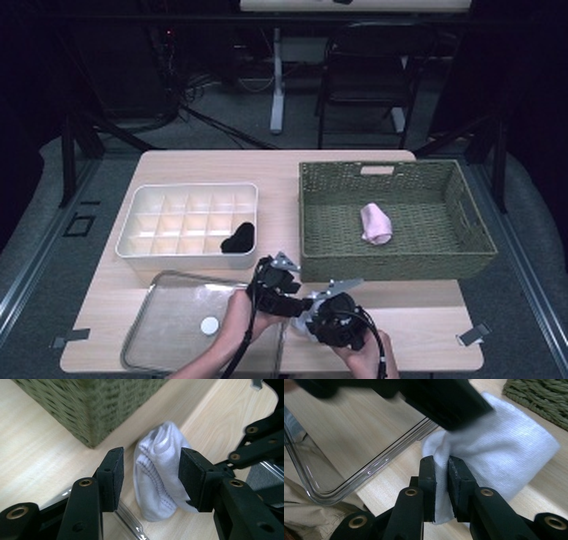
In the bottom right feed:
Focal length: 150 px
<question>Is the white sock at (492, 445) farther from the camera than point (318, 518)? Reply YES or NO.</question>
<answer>NO</answer>
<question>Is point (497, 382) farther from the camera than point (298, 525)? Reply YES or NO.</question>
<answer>NO</answer>
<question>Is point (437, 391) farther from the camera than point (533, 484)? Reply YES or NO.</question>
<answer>NO</answer>
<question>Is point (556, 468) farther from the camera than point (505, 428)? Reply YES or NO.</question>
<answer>YES</answer>
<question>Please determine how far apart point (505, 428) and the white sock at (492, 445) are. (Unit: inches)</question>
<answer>0.4 inches</answer>
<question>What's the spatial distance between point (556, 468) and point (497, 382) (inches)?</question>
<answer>4.0 inches</answer>
